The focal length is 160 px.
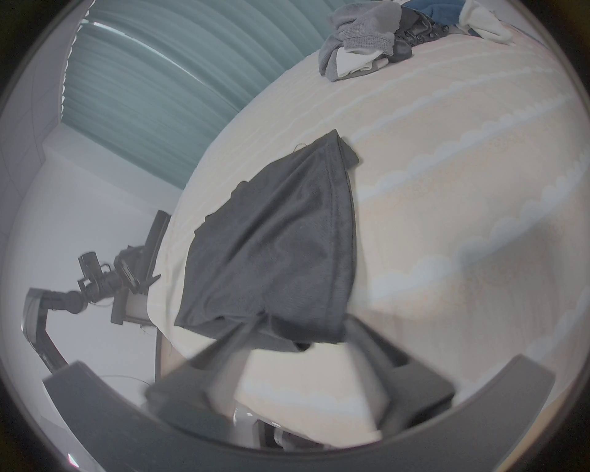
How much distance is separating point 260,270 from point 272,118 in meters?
0.399

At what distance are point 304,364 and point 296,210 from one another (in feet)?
0.436

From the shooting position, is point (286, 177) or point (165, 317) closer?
point (286, 177)

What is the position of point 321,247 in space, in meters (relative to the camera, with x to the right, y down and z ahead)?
(0.023, 0.010, 0.133)

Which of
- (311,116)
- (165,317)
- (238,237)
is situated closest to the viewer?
(238,237)

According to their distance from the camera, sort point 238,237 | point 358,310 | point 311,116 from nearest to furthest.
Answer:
point 358,310, point 238,237, point 311,116

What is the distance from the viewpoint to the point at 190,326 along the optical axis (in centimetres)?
22.4

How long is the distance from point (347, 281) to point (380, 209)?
5.9 centimetres

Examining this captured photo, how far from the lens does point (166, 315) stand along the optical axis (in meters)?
0.343

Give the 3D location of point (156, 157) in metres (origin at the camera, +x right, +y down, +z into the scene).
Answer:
(-1.846, -1.047, 1.580)

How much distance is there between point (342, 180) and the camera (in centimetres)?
13.0

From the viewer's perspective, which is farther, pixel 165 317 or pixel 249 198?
pixel 165 317

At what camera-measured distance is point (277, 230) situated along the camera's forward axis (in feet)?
0.540

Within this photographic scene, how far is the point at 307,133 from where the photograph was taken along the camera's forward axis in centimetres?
21.6

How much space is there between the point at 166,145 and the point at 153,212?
3.374 ft

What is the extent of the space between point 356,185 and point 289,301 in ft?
0.380

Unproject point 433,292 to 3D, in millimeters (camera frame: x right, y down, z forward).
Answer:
(79, 32, 70)

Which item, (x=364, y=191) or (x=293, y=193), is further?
(x=293, y=193)

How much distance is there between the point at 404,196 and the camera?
101 millimetres

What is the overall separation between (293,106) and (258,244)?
33.7 centimetres

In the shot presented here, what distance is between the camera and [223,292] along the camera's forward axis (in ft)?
0.617

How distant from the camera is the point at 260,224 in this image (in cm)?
17.7

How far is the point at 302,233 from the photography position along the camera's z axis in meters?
0.147
